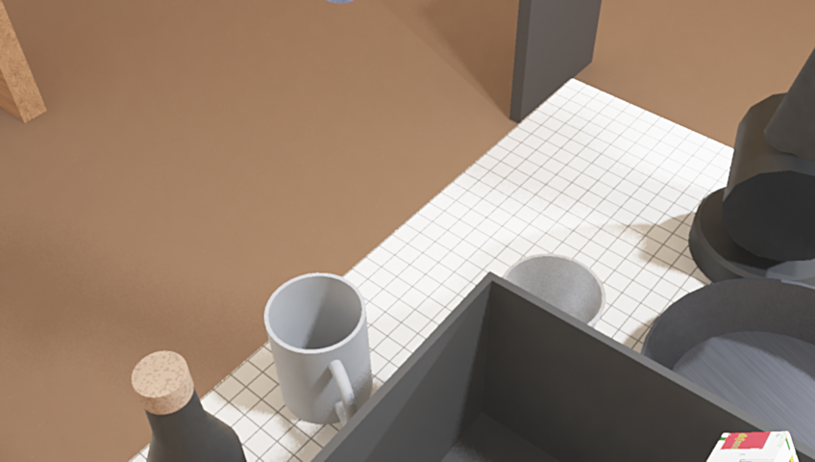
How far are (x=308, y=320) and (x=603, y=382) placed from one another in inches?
10.32

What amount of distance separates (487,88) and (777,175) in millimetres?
1742

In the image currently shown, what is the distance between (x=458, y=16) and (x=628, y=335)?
203.0cm

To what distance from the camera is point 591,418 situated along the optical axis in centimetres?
60.8

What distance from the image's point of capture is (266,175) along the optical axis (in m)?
2.162

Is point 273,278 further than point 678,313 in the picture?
Yes

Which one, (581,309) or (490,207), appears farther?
(490,207)

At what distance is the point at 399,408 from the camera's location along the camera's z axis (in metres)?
0.552

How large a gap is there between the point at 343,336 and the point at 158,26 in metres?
2.161

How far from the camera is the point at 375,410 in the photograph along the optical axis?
52.1 centimetres

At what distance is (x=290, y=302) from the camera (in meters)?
0.693

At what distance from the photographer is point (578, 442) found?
63.9 cm

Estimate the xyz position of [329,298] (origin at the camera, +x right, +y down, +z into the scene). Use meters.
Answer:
(-0.064, 0.056, 0.704)

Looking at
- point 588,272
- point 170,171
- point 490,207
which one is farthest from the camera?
point 170,171

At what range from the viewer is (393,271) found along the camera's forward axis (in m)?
0.817

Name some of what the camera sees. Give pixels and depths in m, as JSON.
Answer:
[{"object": "mug", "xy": [320, 325], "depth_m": 0.730}]

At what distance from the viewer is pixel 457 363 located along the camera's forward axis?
60.5 cm

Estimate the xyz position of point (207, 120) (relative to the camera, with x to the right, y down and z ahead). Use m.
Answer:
(-0.543, -0.298, 2.319)
